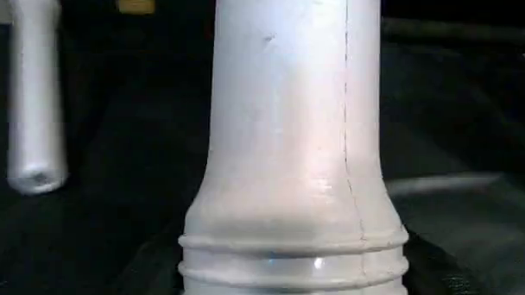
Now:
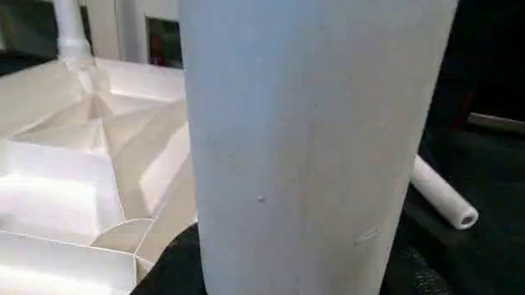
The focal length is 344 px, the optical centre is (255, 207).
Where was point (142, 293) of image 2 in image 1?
on the gripper
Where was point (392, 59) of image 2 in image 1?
out of view
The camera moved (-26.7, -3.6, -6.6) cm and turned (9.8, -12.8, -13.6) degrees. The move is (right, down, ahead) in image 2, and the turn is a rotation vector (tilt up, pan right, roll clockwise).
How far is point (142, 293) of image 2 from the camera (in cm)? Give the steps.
Same point in image 1: it moves with the camera, so can't triangulate
Estimated depth: about 6.9 cm
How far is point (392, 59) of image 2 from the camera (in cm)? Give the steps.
Same point in image 1: out of view, so can't triangulate
Estimated depth: about 4.6 cm
